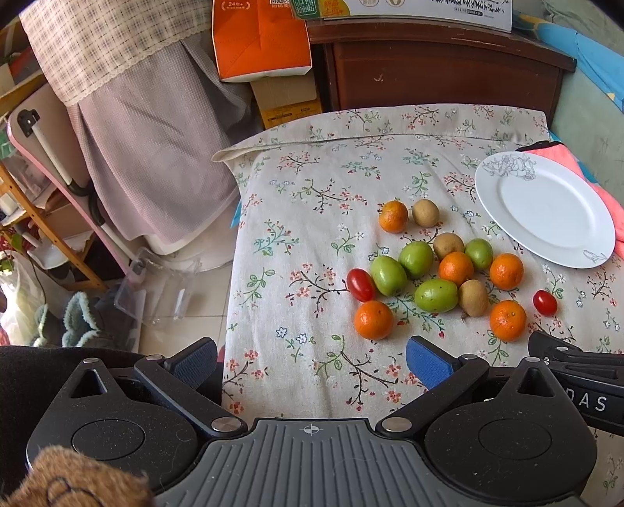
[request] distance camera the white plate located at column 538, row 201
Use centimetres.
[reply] ~27 cm
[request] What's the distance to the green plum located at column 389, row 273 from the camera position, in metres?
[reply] ~0.23 m
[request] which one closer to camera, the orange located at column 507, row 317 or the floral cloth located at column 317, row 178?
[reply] the orange
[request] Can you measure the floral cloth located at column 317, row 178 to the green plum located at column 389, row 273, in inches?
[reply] ~7 in
